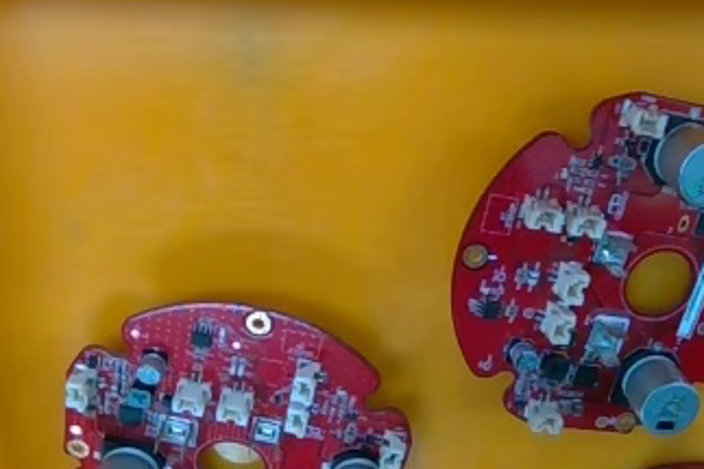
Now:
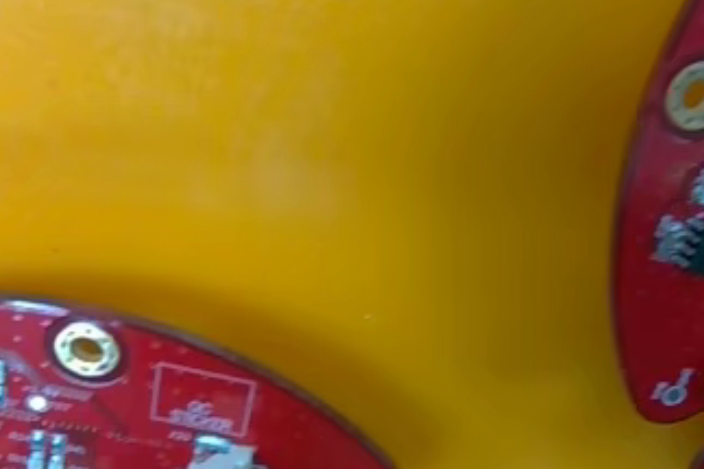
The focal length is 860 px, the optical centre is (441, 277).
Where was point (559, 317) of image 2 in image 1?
[446, 334]
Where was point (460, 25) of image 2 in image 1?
[392, 222]
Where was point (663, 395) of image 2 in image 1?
[482, 366]
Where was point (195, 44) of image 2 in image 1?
[289, 236]
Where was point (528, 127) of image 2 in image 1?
[424, 259]
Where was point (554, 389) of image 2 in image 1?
[448, 364]
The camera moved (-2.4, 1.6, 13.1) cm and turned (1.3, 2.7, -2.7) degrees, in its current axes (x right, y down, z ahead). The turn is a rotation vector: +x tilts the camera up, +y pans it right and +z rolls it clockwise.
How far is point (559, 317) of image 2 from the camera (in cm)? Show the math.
Match in image 1: (446, 334)
Lens distortion: small
Corrected for the turn = (446, 334) rotated by (-1.3, -2.7, 2.7) degrees = (402, 353)
Shift in x = 402 - 559 = -157 px
Pixels from centre = 402 - 441 = -39 px
Depth = (focal length × move right - pixels from centre × move ahead) / shift = (860 × (-2.4) - (-39) × 13.1) / (-157) = (-2064 - (-510.9)) / (-157) = -1553.1 / (-157) = 9.9 cm
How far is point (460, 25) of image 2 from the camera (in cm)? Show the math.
Match in image 1: (392, 222)
Lens distortion: small
Corrected for the turn = (392, 222) rotated by (-1.3, -2.7, 2.7) degrees = (353, 238)
Shift in y = 238 - 25 = 213 px
Pixels from centre = 238 - 277 = -39 px
Depth = (focal length × move down - pixels from centre × move ahead) / shift = (860 × 1.6 - (-39) × 13.1) / 213 = (1376 - (-510.9)) / 213 = 1886.9 / 213 = 8.9 cm
